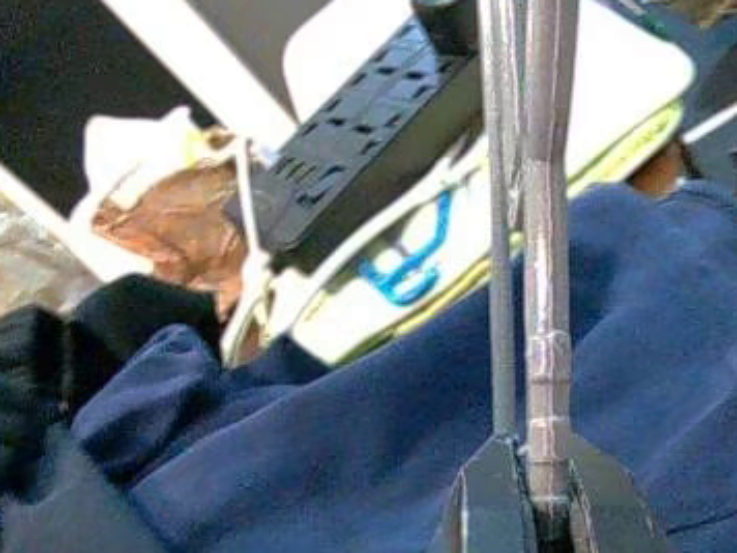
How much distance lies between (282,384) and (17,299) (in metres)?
0.330

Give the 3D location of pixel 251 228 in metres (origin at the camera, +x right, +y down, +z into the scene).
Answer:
(-0.061, -0.024, 0.454)

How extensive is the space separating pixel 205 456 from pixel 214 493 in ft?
0.049

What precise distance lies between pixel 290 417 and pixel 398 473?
1.56 inches

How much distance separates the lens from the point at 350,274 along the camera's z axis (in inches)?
16.78

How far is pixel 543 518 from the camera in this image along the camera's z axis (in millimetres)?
88

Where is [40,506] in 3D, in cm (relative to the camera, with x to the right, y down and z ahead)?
(-9.3, 6.6, 24.6)

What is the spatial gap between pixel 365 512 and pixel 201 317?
0.172 m

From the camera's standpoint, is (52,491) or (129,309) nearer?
(52,491)

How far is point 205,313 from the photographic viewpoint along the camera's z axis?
1.234 feet

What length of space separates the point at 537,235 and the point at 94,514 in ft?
0.598

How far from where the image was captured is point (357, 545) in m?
0.215

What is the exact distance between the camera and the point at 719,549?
0.148m

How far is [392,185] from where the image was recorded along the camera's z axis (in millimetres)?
436

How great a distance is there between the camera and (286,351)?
337 mm

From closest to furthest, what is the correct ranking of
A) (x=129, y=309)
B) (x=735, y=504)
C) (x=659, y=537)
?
1. (x=659, y=537)
2. (x=735, y=504)
3. (x=129, y=309)

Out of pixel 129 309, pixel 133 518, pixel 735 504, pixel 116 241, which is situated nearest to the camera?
pixel 735 504

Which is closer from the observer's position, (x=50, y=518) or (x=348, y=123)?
(x=50, y=518)

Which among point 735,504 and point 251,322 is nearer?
point 735,504

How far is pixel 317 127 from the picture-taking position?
0.490 metres

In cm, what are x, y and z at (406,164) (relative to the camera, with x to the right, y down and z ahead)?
(2.0, -5.7, 43.6)

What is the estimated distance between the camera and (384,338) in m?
0.384

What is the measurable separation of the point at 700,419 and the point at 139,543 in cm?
14.6
